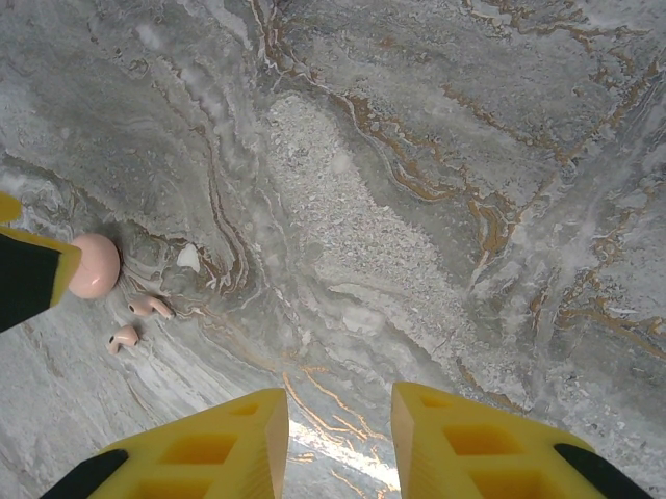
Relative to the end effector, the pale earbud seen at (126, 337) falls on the left.
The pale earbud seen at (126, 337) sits twenty-nine centimetres from the camera.
